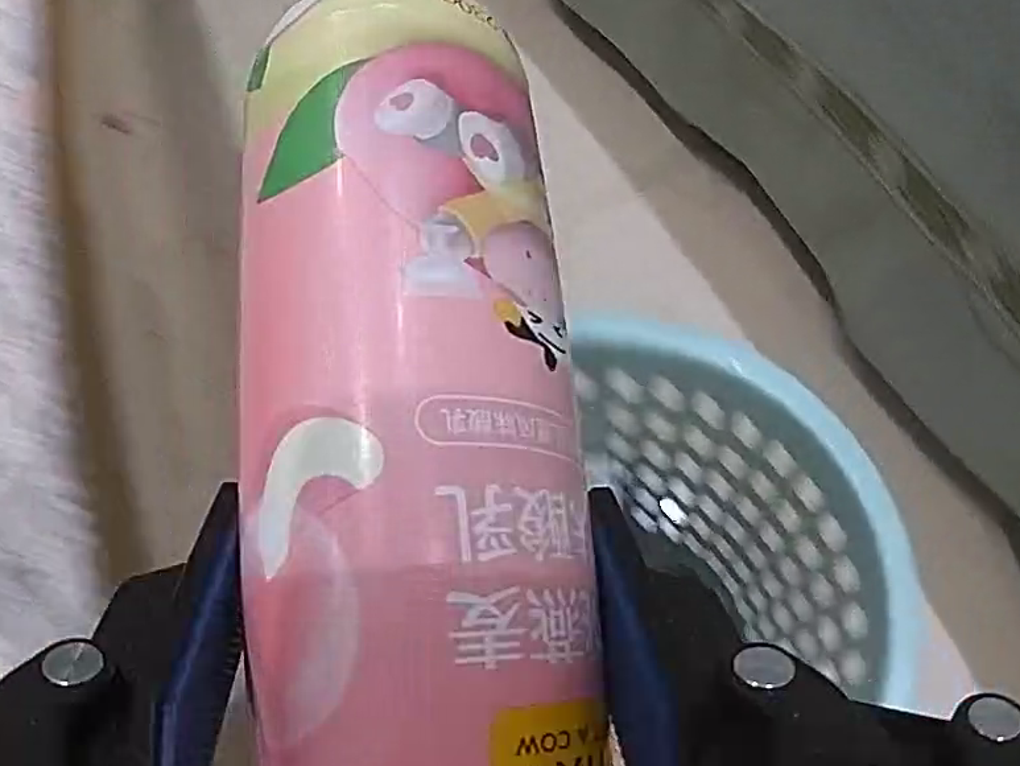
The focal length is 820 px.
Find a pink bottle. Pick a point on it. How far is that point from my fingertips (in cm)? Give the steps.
Where the fingertips would meet: pixel (431, 540), depth ≈ 12.9 cm
Pink bottle: pixel (413, 484), depth ≈ 9.4 cm
Ahead = object depth − fingertip depth = 9.4 − 12.9 = -3.5 cm
Right of the fingertips ≈ -0.2 cm
Down from the fingertips ≈ -1.7 cm
Total distance = √(ahead² + right² + down²) = √((-3.5)² + (-0.2)² + (-1.7)²) = 3.9 cm
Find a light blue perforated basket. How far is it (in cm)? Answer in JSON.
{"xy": [743, 484], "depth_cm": 37.0}
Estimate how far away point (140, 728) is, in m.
0.071
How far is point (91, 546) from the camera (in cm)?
19.8
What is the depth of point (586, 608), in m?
0.097
